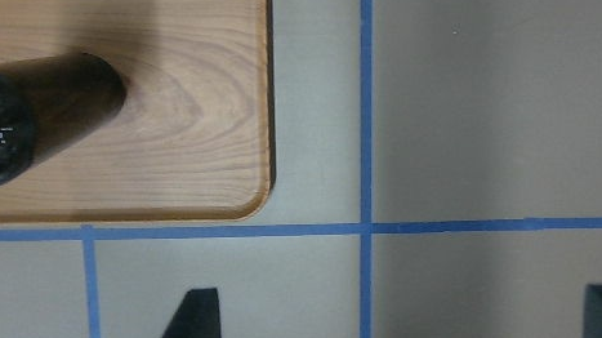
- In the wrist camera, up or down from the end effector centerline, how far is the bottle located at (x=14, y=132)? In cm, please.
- Move 1 cm up.
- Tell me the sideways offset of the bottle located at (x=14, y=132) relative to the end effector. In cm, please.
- 21 cm to the left, more or less.
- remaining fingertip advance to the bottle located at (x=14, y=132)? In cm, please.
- Roughly 18 cm.
